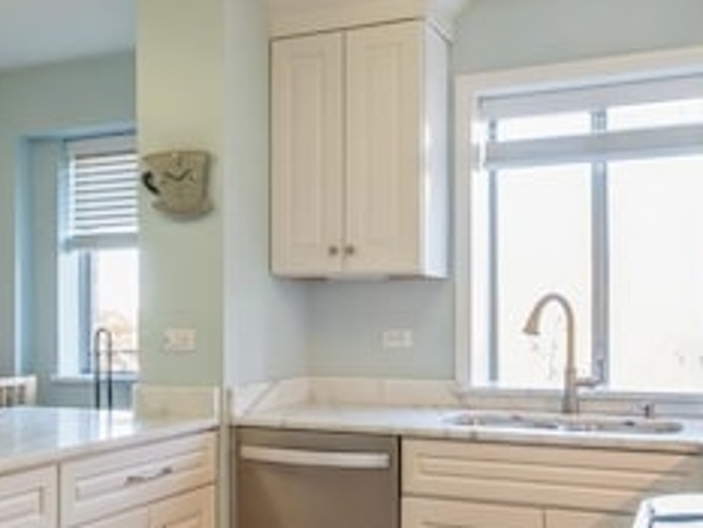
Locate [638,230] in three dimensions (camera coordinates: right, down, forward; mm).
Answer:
(1081, -118, 3187)

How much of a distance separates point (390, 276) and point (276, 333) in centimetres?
50

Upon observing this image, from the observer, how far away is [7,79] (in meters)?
4.31

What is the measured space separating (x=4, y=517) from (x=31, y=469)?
0.14m

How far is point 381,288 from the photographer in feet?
11.2

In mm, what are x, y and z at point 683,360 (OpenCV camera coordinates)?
(1222, 362, 3091)

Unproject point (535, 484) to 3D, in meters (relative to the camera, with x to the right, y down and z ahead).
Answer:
(0.57, 0.69, 2.58)

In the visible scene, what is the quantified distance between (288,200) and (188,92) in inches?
21.2

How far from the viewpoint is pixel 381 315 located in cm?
341

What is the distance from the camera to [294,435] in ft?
9.44

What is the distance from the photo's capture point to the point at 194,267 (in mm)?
2991

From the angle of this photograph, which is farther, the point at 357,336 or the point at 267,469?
the point at 357,336

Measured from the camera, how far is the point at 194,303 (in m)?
2.98

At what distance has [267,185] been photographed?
323cm

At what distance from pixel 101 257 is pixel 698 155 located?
2844 mm

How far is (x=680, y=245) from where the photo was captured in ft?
10.2

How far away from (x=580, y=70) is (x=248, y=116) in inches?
48.9

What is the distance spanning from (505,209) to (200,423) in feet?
4.87

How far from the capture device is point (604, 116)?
3.22m
